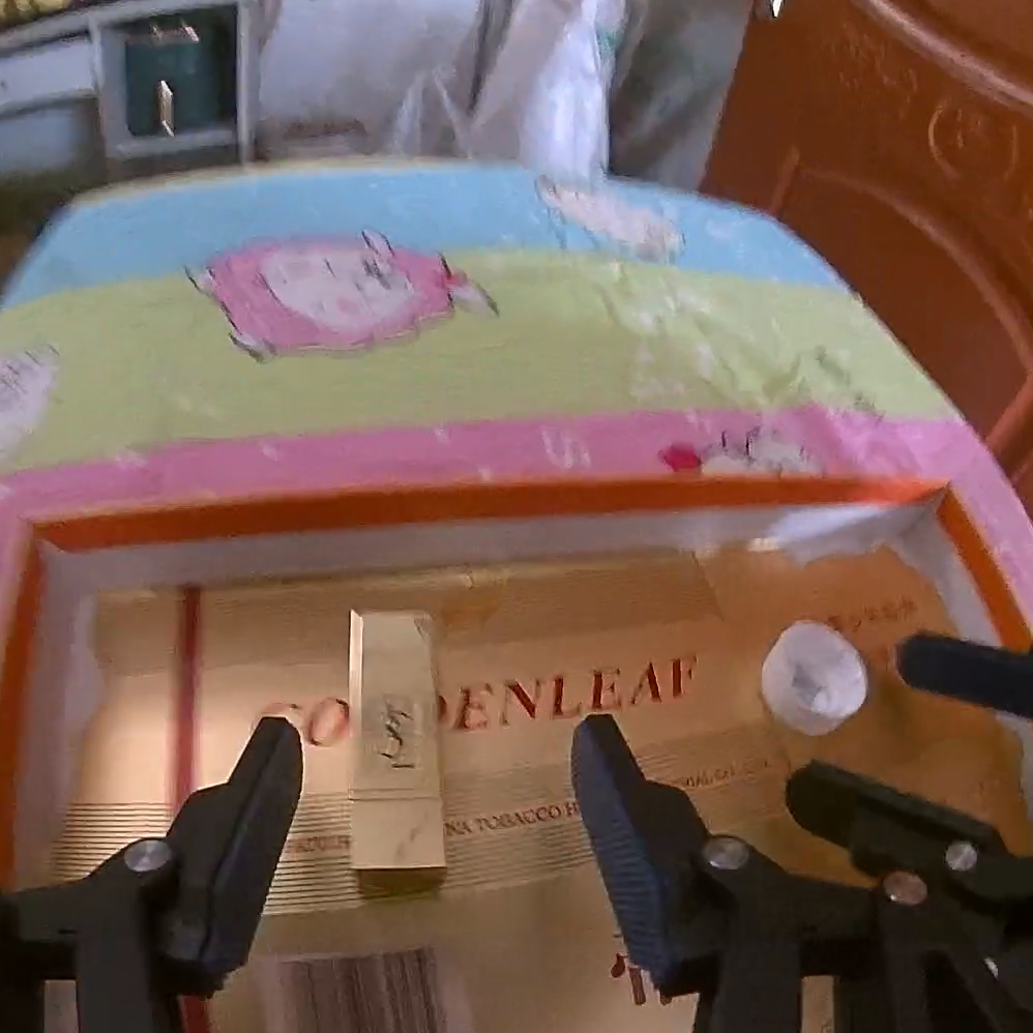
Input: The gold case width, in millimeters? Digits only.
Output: 17
